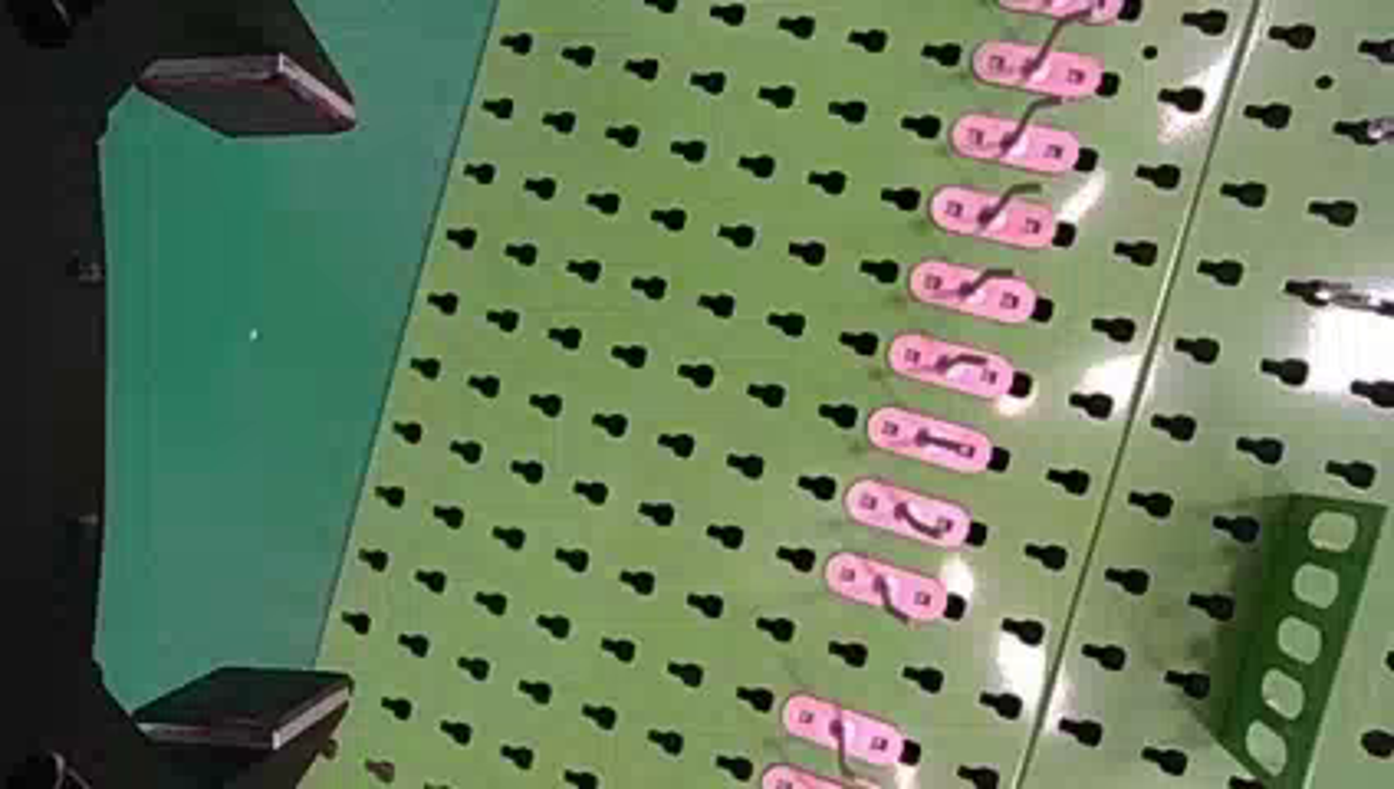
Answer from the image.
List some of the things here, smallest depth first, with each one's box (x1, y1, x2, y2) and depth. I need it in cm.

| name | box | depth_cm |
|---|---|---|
| green block with holes | [1220, 496, 1387, 789] | 40.6 |
| pink plastic hook | [950, 115, 1082, 174] | 48.6 |
| pink plastic hook | [845, 480, 973, 549] | 48.7 |
| pink plastic hook | [911, 260, 1039, 322] | 48.8 |
| pink plastic hook | [930, 187, 1055, 250] | 48.8 |
| pink plastic hook | [973, 43, 1105, 99] | 49.0 |
| pink plastic hook | [888, 335, 1029, 401] | 49.3 |
| pink plastic hook | [868, 408, 1006, 473] | 49.4 |
| pink plastic hook | [825, 552, 950, 621] | 49.5 |
| pink plastic hook | [782, 694, 904, 766] | 50.0 |
| green perforated pegboard | [316, 0, 1259, 789] | 51.6 |

